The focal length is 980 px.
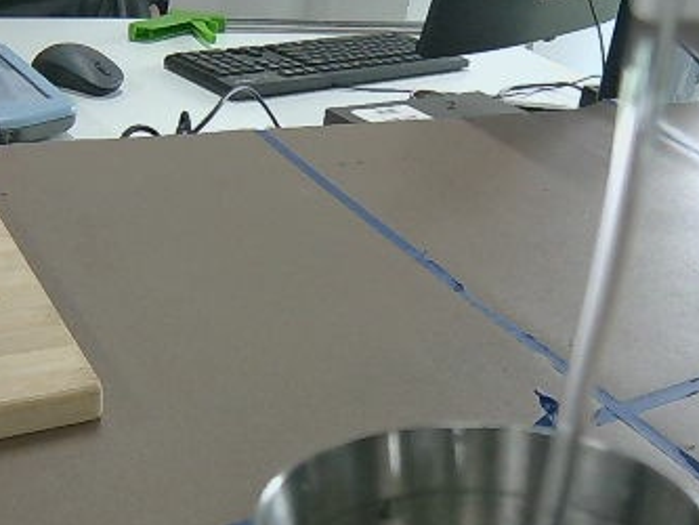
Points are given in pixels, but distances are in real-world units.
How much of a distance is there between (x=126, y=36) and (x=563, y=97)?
603 millimetres

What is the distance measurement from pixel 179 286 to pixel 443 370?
15.2cm

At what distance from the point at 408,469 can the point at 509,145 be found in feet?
2.207

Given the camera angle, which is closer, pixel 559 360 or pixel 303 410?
pixel 303 410

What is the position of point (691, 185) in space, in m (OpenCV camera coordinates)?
(0.291, -0.065, 0.823)

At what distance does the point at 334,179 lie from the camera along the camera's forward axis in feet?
2.324

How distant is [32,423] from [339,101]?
34.04 inches

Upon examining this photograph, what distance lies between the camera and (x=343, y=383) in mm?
476

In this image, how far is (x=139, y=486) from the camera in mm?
388

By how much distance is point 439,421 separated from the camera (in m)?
0.458

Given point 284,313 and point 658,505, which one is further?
point 284,313

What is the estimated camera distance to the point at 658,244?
2.273 ft

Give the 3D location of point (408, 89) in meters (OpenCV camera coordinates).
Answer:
(0.079, -0.231, 1.310)

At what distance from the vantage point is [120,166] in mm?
671

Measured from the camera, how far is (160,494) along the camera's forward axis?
15.20 inches

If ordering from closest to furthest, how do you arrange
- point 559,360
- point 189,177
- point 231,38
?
point 559,360, point 189,177, point 231,38

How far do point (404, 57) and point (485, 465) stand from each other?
1.232 m

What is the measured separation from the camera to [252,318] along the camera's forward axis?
0.518m

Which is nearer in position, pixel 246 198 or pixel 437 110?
pixel 246 198

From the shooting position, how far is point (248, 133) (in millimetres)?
769

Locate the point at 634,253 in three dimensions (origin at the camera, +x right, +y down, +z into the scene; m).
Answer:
(0.199, -0.007, 0.674)

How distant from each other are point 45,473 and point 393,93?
96.0cm

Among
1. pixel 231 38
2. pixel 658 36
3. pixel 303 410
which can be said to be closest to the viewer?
pixel 658 36
